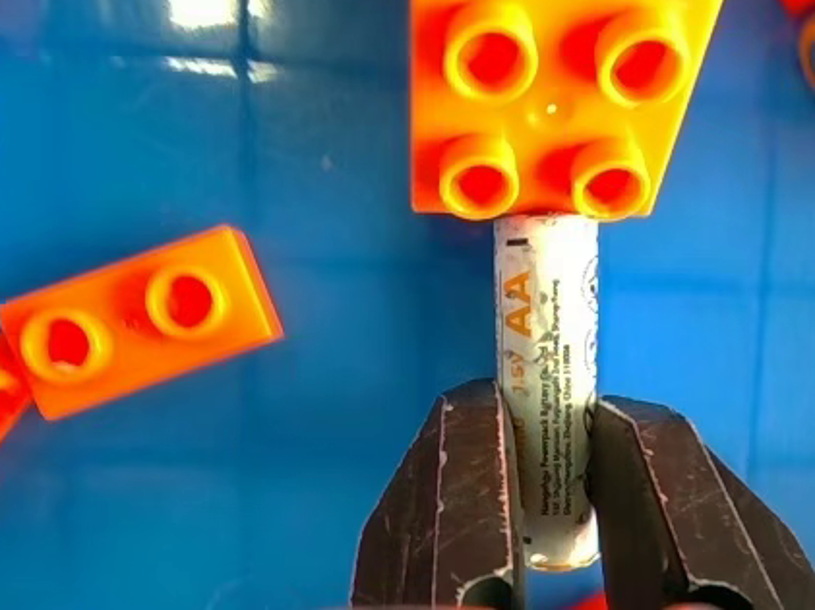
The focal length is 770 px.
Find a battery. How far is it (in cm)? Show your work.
Pixel: (546, 347)
Opposite edges: (504, 393), (597, 393)
Size in the image = 597 - 504 = 93 px
True size: about 1.3 cm
Depth = focal length * true size / size in the image = 770 * 1.3 / 93 = 10.8 cm
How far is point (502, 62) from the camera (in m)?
0.082
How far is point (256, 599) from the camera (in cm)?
11.7
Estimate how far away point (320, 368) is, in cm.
11.0
